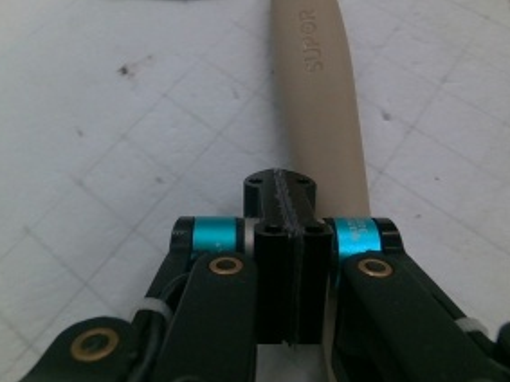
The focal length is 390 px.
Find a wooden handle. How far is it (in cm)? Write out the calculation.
Pixel: (312, 63)
Edge pixels: (281, 98), (354, 88)
Apparent size = √((354 − 281)² + (98 − 88)²) = 74 px
Real size ≈ 2.3 cm
Distance = focal length × real size ÷ apparent size = 390 × 2.3 ÷ 74 = 12.1 cm
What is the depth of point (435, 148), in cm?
12.3
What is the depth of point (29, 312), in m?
0.105
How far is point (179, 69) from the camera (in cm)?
13.6
